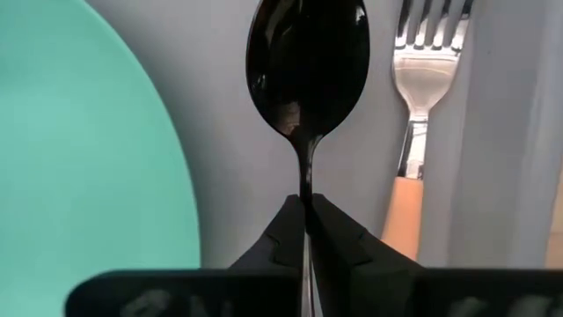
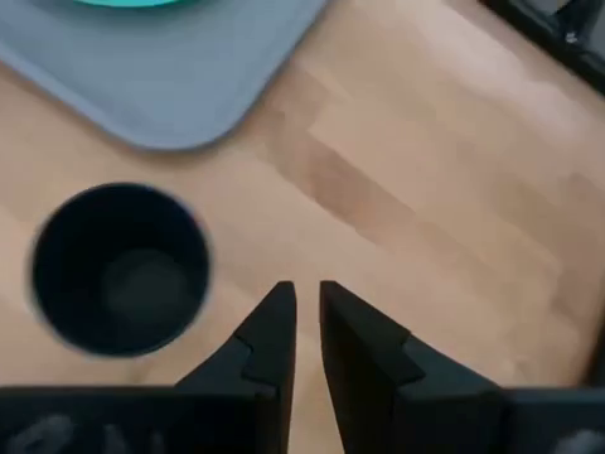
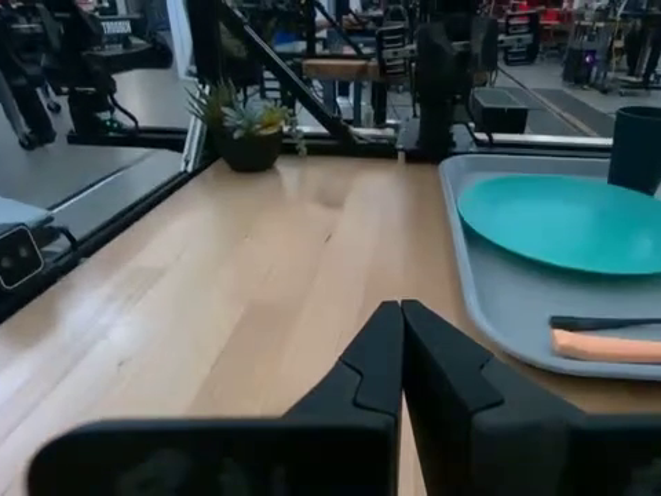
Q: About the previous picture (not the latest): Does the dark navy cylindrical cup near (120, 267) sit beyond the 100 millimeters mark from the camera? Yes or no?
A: Yes.
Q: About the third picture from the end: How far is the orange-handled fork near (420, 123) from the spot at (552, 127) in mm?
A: 37 millimeters.
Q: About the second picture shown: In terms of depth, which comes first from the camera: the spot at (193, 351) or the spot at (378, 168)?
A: The spot at (193, 351).
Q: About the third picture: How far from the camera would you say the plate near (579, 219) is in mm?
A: 496 millimeters.
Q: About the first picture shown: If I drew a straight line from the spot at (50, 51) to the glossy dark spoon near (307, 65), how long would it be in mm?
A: 133 millimeters.
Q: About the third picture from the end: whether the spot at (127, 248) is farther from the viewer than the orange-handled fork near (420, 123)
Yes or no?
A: Yes.
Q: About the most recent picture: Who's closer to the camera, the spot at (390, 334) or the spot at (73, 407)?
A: The spot at (390, 334).
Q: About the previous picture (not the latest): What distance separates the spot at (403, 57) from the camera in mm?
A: 377 millimeters.
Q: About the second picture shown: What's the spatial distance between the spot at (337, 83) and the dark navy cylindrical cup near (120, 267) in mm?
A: 232 millimeters.
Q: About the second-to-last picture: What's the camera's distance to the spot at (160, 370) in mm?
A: 271 millimeters.
